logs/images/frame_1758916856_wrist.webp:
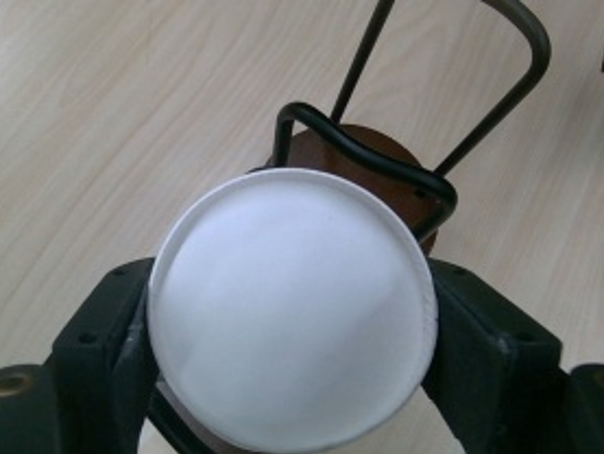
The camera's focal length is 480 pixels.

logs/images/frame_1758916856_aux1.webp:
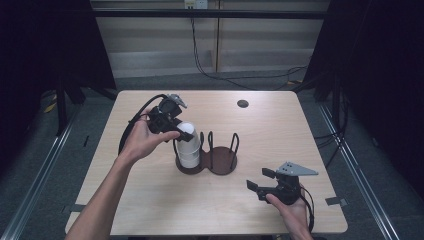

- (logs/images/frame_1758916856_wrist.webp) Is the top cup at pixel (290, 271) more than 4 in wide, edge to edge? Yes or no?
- No
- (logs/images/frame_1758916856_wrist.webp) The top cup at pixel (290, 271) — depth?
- I'd estimate 3.3 in.
